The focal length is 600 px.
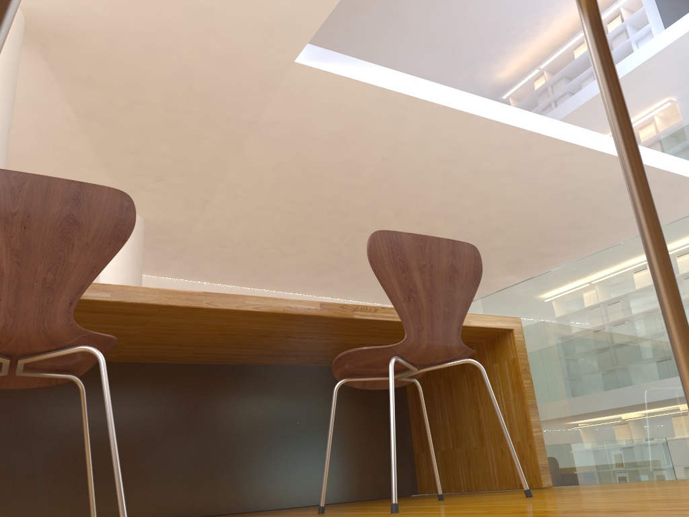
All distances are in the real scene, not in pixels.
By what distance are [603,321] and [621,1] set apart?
9.01m

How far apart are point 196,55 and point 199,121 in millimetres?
804

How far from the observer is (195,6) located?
13.1ft

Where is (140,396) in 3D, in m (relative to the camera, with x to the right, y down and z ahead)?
(-0.75, 0.51, 2.20)

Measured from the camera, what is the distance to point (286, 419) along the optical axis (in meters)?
2.44

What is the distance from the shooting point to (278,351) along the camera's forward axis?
225 centimetres

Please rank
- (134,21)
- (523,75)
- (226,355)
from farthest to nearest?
(523,75) → (134,21) → (226,355)

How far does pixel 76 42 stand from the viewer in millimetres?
4159

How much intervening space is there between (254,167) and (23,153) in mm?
2050

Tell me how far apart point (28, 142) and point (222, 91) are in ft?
5.96

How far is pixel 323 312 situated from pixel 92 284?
670mm

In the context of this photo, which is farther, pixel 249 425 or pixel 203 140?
pixel 203 140

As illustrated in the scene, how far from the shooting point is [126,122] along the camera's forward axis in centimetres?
503

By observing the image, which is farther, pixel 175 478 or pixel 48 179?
pixel 175 478

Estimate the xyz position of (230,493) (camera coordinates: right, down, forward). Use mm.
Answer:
(-427, 877, 2232)

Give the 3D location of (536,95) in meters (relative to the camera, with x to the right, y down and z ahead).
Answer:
(3.50, -2.96, 10.88)

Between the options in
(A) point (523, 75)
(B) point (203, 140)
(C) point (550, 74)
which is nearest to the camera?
(B) point (203, 140)

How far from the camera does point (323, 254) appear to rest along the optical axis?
7.87m

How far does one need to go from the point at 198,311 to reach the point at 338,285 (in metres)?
7.23

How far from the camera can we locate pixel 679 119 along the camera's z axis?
28.4 feet

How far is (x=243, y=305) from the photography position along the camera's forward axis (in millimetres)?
1729

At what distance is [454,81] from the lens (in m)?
11.4

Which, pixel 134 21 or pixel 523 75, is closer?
pixel 134 21
